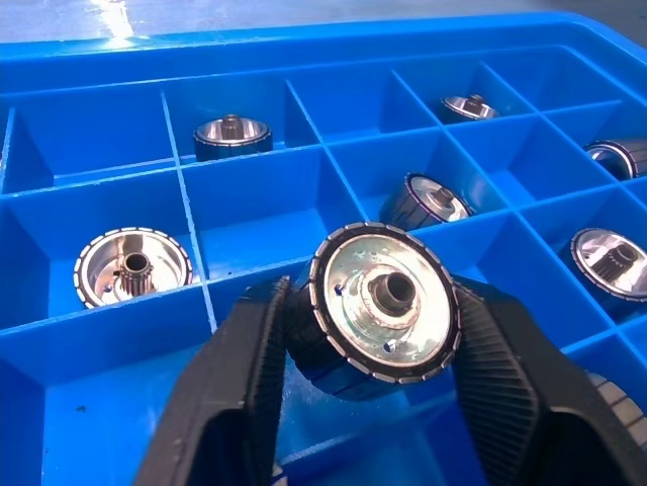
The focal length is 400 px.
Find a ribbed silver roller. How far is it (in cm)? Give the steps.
Pixel: (374, 319)
Edges: (340, 229), (395, 389)
Size in pixels = √((395 - 340)² + (389 - 229)²) = 169 px
True size ≈ 3.6 cm
Distance from the camera = focal length · true size / size in pixels = 400 · 3.6 / 169 = 8.5 cm
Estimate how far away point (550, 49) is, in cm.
20.9
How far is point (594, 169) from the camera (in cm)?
16.9
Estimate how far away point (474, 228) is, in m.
0.15
